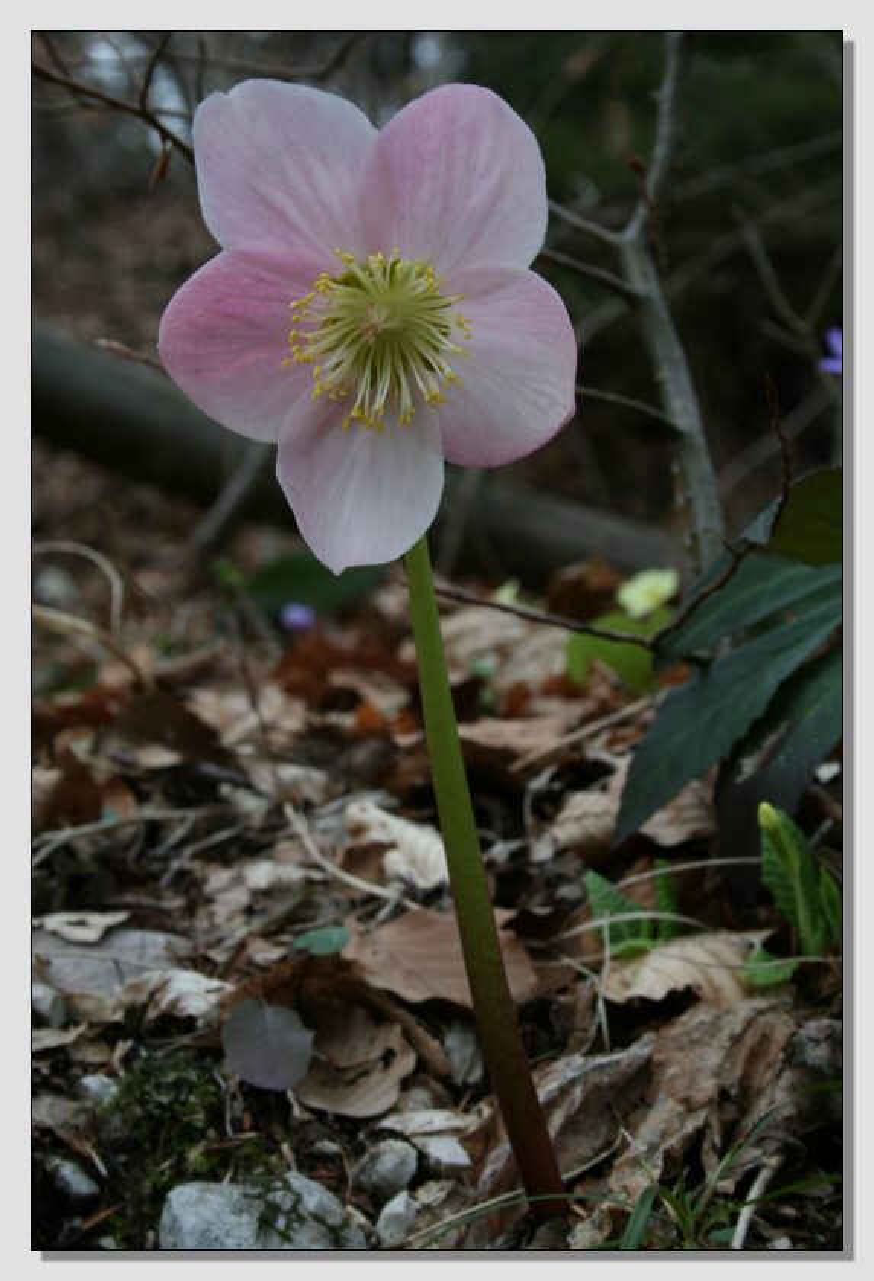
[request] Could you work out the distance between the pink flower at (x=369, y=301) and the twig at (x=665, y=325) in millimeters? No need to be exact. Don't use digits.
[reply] One hundred forty-four millimetres.
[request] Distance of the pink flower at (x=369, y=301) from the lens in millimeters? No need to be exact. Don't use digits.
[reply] Three hundred nine millimetres.
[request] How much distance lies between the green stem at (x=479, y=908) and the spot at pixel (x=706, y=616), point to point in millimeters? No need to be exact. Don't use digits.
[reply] One hundred four millimetres.
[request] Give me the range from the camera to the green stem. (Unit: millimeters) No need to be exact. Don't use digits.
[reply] Three hundred fifteen millimetres.
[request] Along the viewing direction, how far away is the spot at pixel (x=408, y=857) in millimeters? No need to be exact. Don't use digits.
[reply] Four hundred twenty-six millimetres.
